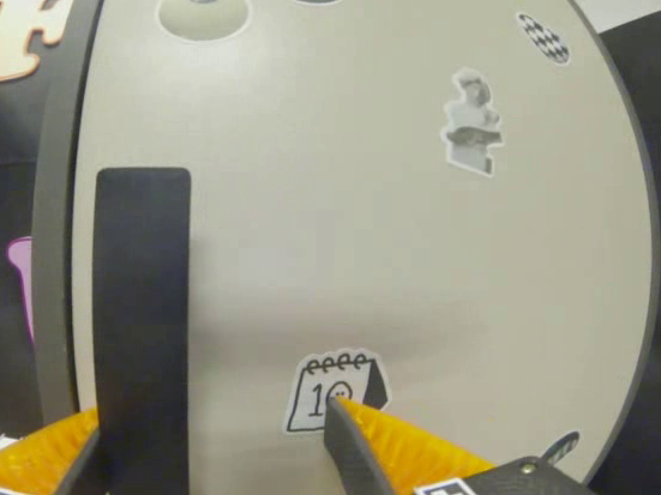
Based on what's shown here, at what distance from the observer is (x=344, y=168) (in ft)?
0.560

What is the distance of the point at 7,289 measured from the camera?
474 millimetres

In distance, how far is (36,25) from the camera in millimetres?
460

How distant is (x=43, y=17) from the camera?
46.3 cm

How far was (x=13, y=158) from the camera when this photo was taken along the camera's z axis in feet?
1.557

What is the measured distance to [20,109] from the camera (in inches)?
18.60
